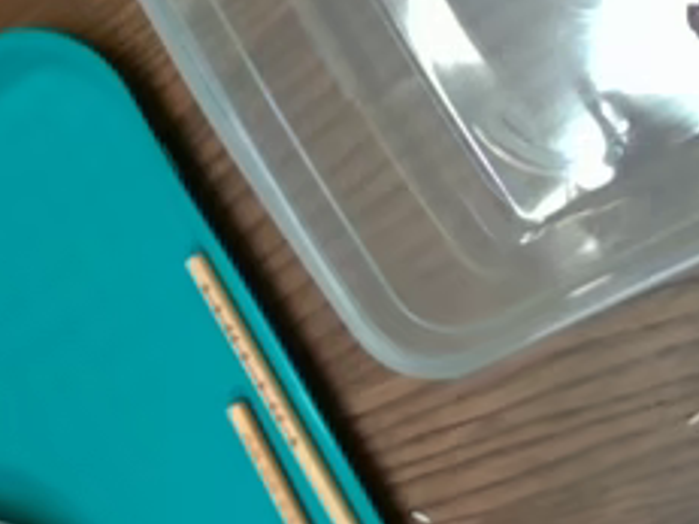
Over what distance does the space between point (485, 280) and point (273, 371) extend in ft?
0.272

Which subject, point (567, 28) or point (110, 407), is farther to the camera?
point (110, 407)

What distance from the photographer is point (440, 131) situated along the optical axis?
0.967 feet

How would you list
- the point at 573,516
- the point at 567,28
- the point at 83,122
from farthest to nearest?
the point at 83,122 > the point at 573,516 > the point at 567,28

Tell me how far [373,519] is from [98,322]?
0.124m

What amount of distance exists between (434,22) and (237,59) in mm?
61

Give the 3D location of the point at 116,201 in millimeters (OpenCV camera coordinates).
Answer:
(-83, -22, 351)

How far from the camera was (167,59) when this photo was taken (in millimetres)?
331

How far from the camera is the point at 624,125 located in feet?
0.907

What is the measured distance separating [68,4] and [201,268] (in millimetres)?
106

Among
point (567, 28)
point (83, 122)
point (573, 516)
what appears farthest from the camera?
point (83, 122)

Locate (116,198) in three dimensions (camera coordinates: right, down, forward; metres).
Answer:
(-0.083, -0.023, 0.351)

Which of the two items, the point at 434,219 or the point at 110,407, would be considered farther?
the point at 110,407

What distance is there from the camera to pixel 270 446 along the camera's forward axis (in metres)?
0.343

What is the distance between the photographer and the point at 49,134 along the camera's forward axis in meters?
0.357

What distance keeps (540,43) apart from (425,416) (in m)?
0.124

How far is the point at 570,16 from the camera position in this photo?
0.900ft

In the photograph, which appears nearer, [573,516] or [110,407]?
[573,516]

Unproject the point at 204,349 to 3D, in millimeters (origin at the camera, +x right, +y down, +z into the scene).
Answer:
(-51, 30, 349)

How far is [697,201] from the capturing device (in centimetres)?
27.3

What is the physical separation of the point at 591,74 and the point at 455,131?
0.143 ft

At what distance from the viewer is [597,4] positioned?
271 mm

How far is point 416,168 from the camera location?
295mm
